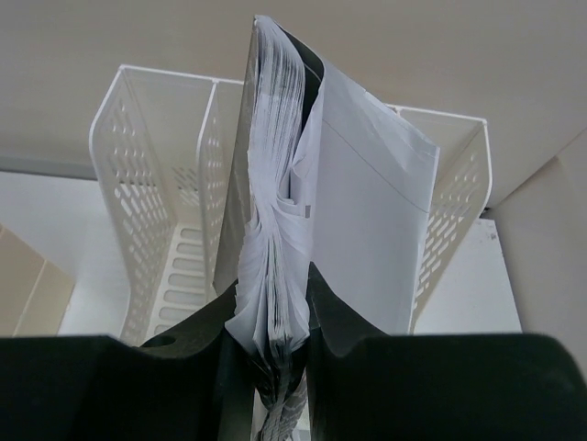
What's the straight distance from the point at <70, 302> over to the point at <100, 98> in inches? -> 10.3 in.
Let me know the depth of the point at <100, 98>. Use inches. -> 17.4 in.
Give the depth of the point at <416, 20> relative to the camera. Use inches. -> 13.2 in.
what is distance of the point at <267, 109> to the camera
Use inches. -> 4.8 in.
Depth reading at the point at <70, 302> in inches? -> 18.3 in.
